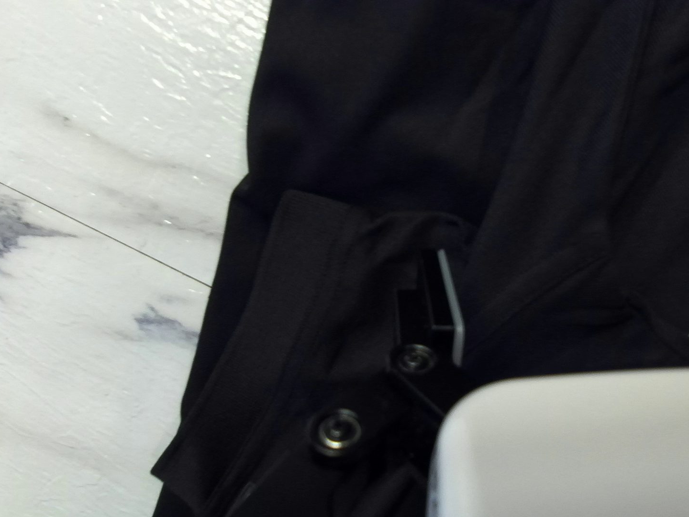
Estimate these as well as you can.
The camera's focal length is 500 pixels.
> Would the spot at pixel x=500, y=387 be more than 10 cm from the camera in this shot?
no
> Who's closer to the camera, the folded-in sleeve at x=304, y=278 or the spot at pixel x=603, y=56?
the spot at pixel x=603, y=56
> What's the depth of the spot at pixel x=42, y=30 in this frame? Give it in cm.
22.1 cm
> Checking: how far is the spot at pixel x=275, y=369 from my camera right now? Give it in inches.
8.4 in
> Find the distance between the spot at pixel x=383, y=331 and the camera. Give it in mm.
207 mm
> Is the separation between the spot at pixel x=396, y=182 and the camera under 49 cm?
yes
